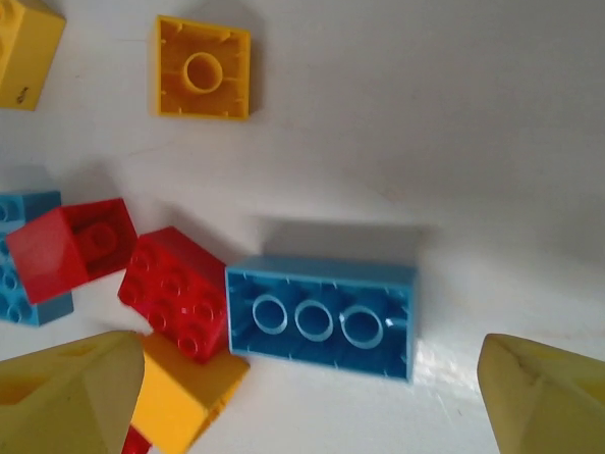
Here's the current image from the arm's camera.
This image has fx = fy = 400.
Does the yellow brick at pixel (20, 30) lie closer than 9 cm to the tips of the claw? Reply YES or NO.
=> NO.
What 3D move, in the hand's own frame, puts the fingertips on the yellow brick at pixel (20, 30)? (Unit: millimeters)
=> left by 122, up by 65 and forward by 112
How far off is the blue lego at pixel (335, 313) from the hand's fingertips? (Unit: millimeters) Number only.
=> 35
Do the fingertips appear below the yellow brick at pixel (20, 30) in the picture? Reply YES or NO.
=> YES.
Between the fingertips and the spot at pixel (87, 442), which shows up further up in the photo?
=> The fingertips.
